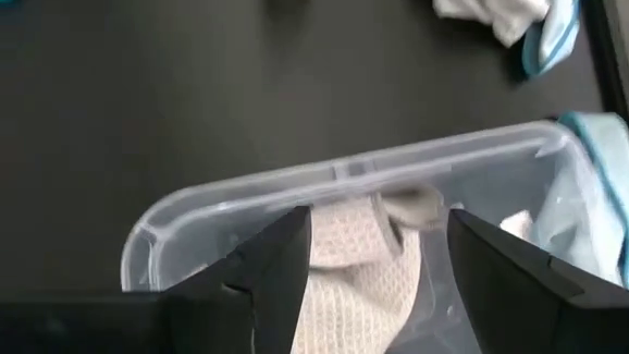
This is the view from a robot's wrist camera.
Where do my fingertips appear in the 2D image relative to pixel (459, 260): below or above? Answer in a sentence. The fingertips appear above pixel (459, 260) in the 2D image.
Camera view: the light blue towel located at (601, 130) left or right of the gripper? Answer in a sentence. Relative to the gripper, the light blue towel located at (601, 130) is on the right.
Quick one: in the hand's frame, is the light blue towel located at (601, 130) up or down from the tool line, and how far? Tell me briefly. Move 0.040 m down.
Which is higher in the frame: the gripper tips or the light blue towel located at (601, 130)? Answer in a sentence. The light blue towel located at (601, 130) is higher in the frame.
